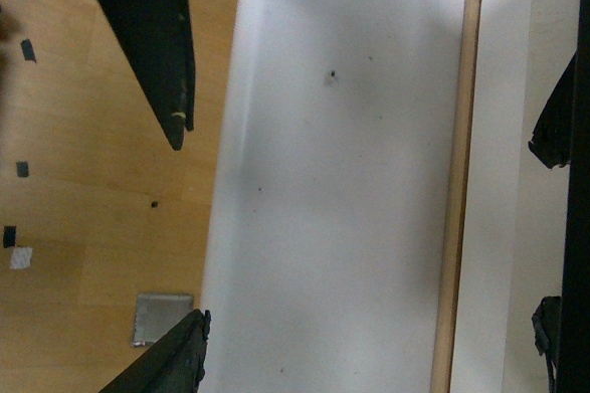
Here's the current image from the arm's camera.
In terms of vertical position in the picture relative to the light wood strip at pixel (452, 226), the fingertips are further down.
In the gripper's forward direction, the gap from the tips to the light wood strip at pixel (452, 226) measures 18.6 centimetres.
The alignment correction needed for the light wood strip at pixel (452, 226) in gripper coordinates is 9.1 centimetres to the right and 8.6 centimetres down.
